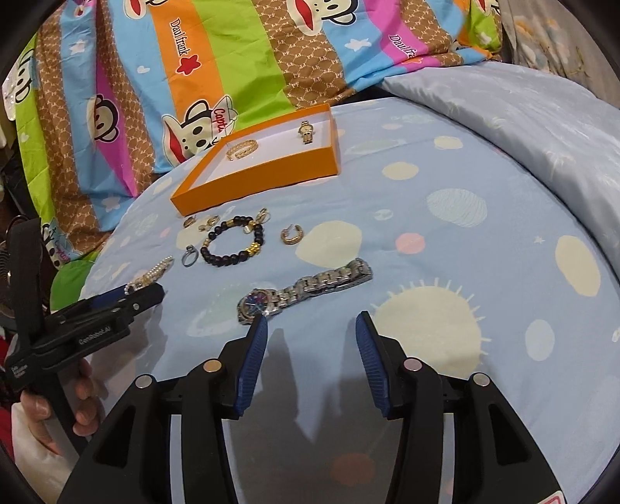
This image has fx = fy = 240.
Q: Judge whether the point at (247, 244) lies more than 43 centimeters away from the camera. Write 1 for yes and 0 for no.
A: 0
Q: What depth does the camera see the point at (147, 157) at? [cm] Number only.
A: 50.4
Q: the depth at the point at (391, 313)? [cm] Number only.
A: 12.4
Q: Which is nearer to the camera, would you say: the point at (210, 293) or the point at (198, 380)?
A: point at (198, 380)
